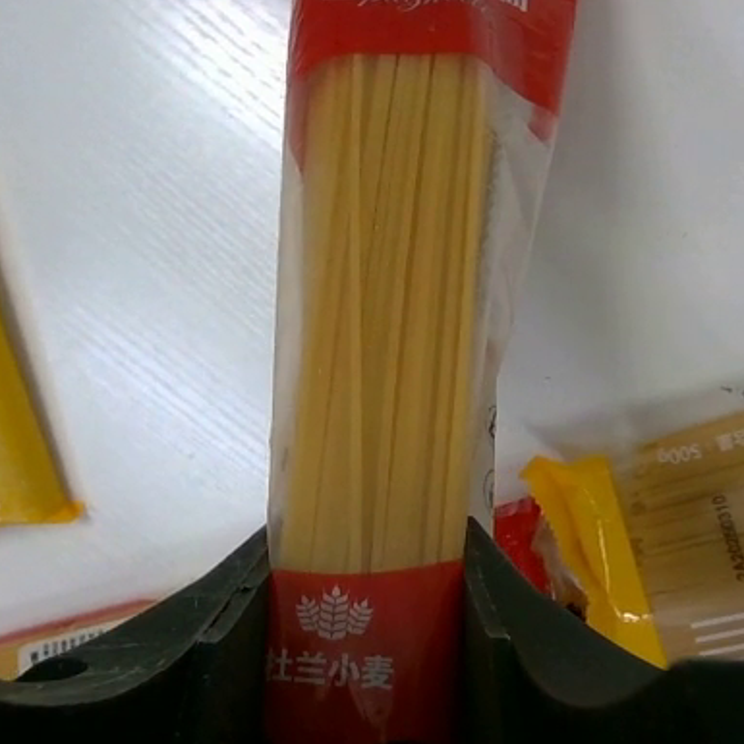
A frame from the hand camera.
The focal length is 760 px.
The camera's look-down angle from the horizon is 73°.
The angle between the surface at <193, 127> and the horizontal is 0°.
